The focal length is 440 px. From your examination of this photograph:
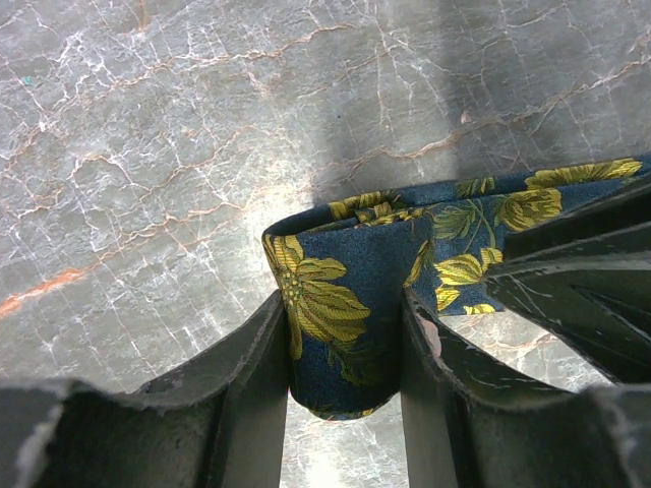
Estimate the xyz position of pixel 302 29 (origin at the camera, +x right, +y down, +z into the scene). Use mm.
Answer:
(-9, -83, 171)

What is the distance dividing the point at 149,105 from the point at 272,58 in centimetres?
5.4

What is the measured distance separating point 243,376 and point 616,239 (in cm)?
9.5

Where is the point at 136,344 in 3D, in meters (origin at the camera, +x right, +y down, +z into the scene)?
(-0.087, 0.046, 0.207)

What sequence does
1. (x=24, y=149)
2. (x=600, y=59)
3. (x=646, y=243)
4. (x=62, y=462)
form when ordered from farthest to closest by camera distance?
(x=24, y=149), (x=600, y=59), (x=646, y=243), (x=62, y=462)

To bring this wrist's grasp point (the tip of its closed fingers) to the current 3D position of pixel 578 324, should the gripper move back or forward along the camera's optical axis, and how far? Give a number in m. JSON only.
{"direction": "back", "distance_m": 0.021}

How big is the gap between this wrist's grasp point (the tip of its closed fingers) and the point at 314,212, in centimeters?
3.4

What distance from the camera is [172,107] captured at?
0.599ft

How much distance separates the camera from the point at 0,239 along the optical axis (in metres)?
0.20

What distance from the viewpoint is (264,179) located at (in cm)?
18.5

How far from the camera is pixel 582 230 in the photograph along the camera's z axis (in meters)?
0.13

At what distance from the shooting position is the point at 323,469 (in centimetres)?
21.2

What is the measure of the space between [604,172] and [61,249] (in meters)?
0.23

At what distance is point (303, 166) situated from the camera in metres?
0.18

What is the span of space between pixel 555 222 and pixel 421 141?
0.06 m

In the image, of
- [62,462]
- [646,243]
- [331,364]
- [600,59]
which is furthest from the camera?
[600,59]

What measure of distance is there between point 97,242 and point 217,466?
0.16m

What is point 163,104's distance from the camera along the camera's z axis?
183mm

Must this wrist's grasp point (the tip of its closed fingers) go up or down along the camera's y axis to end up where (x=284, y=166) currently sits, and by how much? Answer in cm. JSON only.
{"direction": "up", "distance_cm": 5.1}

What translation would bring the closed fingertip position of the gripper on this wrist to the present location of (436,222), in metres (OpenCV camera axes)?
(0.038, -0.028, 0.023)

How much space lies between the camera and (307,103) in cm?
17.7

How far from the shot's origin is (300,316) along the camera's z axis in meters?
0.12

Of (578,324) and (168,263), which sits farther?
(168,263)

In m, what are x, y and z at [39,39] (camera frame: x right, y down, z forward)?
(-0.115, -0.082, 0.182)

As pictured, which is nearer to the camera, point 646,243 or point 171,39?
point 646,243

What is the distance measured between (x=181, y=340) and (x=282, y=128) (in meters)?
0.11
